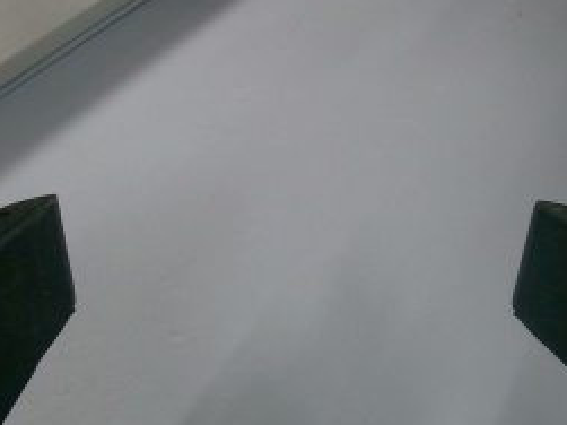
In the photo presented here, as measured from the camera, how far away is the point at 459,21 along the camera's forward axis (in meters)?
0.26

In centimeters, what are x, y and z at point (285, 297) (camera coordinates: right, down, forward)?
(0.1, 2.8, 16.4)

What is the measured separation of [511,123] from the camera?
21.5cm

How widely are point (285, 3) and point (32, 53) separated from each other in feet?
0.43

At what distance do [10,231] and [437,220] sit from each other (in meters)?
0.15

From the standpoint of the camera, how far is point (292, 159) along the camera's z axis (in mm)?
202

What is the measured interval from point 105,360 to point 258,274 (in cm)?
5.7

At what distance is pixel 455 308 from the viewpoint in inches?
6.38

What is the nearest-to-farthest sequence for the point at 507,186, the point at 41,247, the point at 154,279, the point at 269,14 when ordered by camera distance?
1. the point at 41,247
2. the point at 154,279
3. the point at 507,186
4. the point at 269,14

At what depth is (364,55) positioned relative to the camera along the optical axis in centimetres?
24.3

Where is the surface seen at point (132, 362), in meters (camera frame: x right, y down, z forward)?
(-0.047, 0.047, 0.149)

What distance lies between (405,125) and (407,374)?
0.11 meters

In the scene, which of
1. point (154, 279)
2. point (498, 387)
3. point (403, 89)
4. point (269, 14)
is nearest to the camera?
point (498, 387)

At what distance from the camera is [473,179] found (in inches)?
7.69

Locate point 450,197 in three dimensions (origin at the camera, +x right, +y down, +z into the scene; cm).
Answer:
(6.3, -0.5, 19.0)

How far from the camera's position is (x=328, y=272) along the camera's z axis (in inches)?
6.70

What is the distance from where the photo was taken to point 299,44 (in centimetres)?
24.8

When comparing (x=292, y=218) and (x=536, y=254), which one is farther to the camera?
(x=292, y=218)

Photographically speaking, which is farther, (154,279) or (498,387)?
(154,279)

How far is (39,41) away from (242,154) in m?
0.12

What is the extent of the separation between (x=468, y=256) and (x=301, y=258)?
0.06m

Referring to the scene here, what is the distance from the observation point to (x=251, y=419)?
140 mm

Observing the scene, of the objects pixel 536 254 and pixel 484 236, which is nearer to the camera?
pixel 536 254
